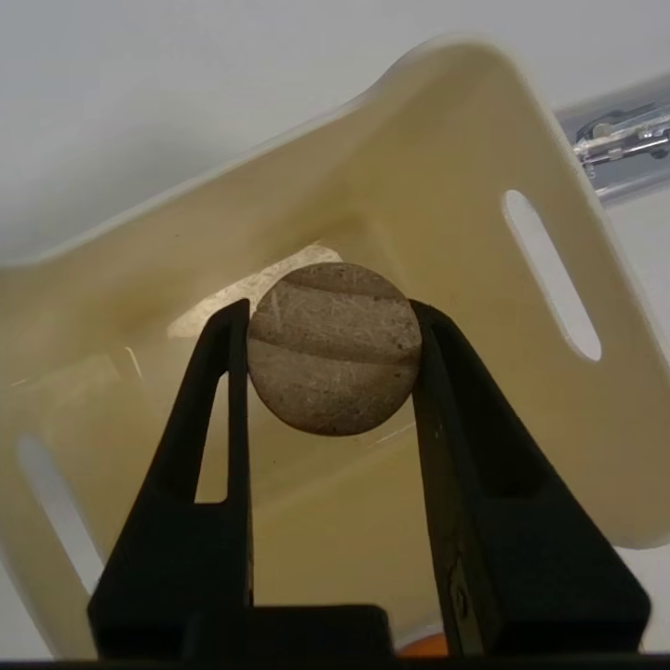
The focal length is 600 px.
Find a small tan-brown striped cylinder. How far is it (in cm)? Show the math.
Pixel: (335, 348)
Edge pixels: (247, 348), (422, 348)
Size in the image = 422 - 247 = 175 px
Actual size: about 3.2 cm
Distance from the camera = focal length * actual size / size in the image = 600 * 3.2 / 175 = 11.0 cm
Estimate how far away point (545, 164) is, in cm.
11.1
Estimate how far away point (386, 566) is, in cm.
22.8
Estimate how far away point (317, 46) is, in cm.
23.1
